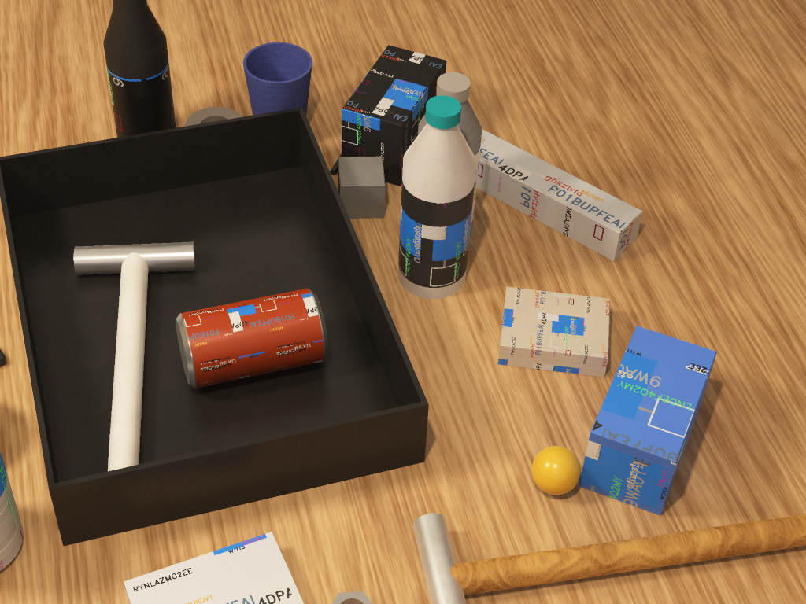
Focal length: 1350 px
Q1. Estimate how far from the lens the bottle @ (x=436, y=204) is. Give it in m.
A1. About 1.19 m

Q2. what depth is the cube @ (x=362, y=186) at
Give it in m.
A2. About 1.31 m

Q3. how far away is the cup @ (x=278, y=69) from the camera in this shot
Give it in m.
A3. About 1.40 m

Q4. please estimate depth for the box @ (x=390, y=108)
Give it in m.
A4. About 1.34 m

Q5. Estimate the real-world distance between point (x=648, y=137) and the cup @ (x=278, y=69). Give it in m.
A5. About 0.40 m

